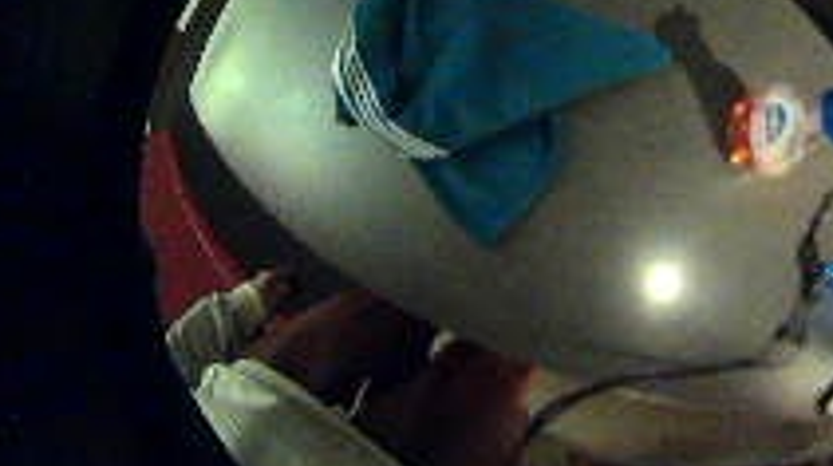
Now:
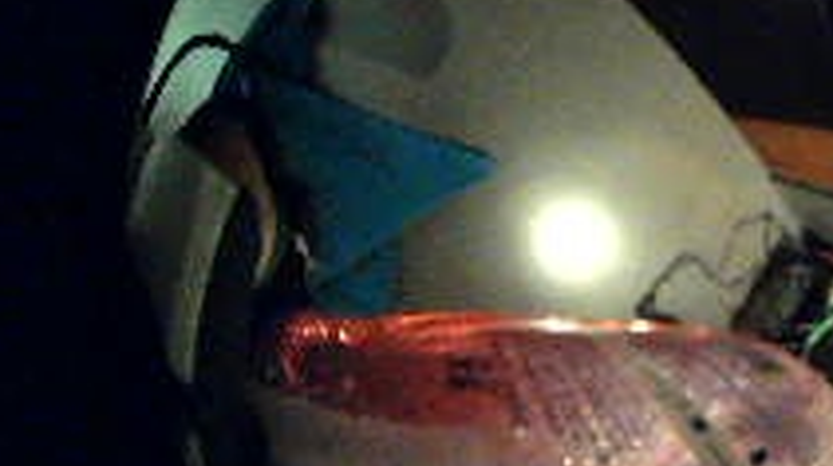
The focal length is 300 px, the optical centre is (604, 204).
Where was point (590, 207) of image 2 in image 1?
hidden
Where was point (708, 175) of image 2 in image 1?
out of view
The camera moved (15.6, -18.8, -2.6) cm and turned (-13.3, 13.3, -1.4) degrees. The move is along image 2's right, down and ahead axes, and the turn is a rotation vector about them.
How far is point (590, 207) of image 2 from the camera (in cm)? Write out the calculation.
In image 1: hidden, so can't triangulate
Depth by eye ≈ 42.4 cm
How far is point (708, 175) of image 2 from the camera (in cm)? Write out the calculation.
In image 1: out of view, so can't triangulate
Depth by eye ≈ 50.2 cm
